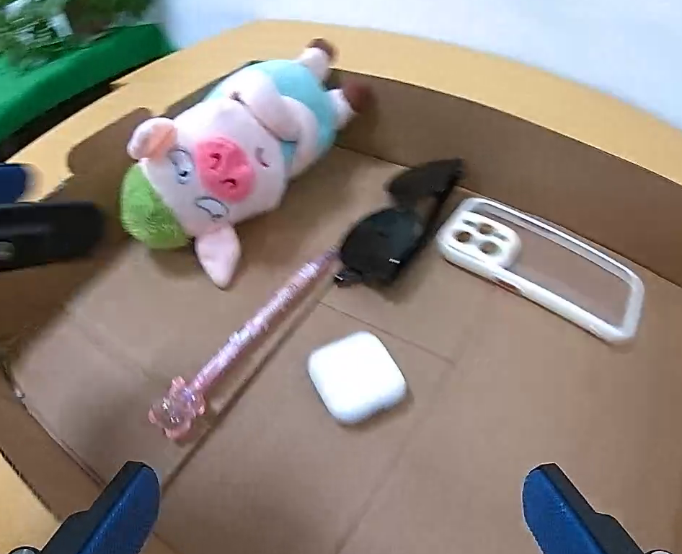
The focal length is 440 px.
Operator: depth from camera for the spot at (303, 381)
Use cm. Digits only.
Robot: 22.4
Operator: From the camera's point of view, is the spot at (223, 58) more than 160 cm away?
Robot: No.
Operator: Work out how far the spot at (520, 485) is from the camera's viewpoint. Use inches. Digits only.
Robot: 7.1
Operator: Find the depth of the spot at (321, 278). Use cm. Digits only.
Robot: 27.3
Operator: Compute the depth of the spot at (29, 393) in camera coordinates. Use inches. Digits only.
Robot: 8.6
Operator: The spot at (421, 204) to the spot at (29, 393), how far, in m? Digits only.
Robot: 0.279
